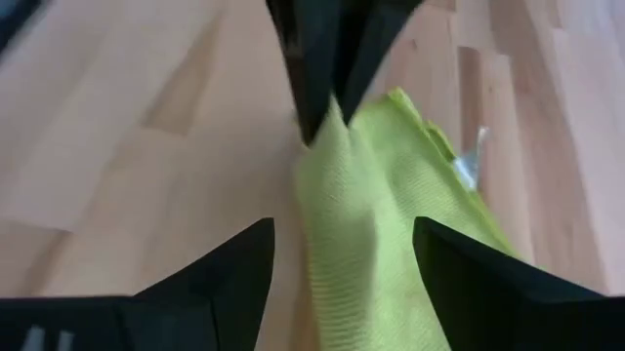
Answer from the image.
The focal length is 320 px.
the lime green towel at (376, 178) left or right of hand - Right.
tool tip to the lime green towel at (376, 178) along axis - 8.0 cm.
